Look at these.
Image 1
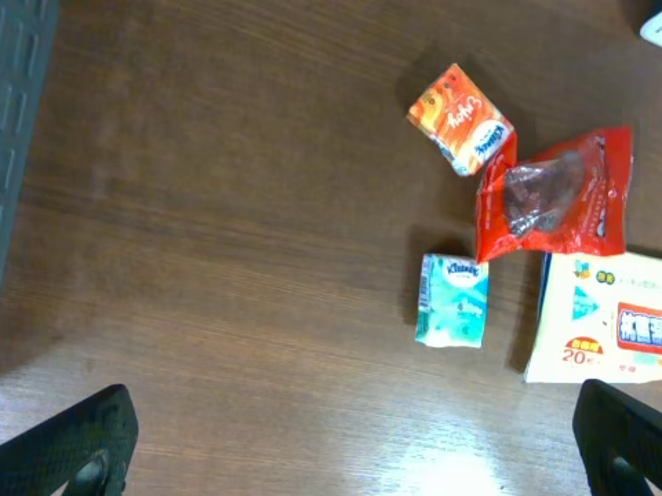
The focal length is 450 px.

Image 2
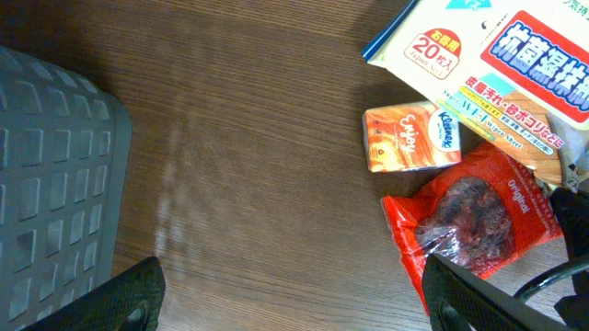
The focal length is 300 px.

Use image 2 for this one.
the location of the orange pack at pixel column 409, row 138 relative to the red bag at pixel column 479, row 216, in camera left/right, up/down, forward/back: 55 mm to the left, 64 mm up and 5 mm forward
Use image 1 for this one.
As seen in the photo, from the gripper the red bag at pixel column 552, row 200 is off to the right.
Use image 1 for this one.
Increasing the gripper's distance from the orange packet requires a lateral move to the left.
